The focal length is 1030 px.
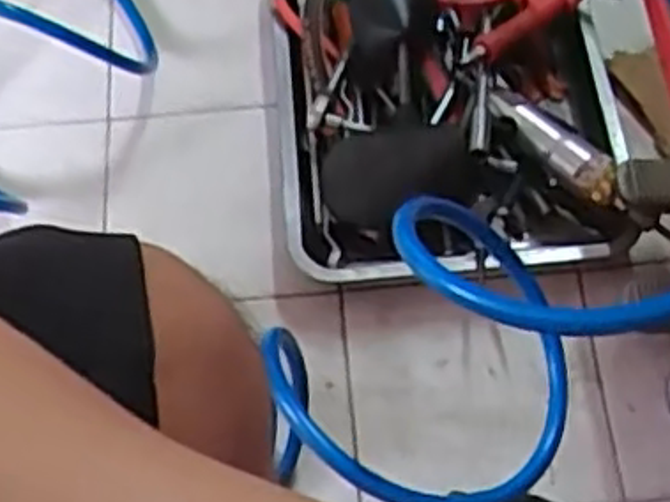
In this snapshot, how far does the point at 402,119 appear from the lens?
89.6 centimetres

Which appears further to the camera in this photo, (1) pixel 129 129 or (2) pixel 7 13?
(1) pixel 129 129

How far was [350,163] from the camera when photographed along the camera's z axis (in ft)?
2.85

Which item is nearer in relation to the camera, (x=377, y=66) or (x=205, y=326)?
(x=205, y=326)

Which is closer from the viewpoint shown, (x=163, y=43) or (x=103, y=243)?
(x=103, y=243)

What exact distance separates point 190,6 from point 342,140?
27.3 centimetres

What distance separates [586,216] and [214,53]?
399mm

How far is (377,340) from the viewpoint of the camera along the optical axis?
85.6cm

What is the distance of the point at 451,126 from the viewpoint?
0.87 m

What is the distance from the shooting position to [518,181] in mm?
886

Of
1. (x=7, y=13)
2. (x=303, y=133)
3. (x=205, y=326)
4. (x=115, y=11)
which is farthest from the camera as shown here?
(x=115, y=11)

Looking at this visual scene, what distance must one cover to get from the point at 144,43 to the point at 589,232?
453 millimetres

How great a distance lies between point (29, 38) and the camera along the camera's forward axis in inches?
37.83

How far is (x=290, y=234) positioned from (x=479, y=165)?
0.17 metres

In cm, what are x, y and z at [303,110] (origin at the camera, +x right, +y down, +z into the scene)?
(-2.8, -12.3, 90.5)

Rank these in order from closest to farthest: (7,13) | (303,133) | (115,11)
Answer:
(7,13) → (303,133) → (115,11)

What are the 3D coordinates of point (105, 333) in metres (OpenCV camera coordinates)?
(-0.062, 0.022, 0.281)

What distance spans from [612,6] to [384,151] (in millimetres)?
280

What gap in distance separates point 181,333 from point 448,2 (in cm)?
68.2

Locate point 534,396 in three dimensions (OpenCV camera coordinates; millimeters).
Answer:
(159, 116, 819)

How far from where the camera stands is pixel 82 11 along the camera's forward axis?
104.0 cm

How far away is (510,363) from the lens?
0.83m

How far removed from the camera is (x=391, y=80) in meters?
0.94
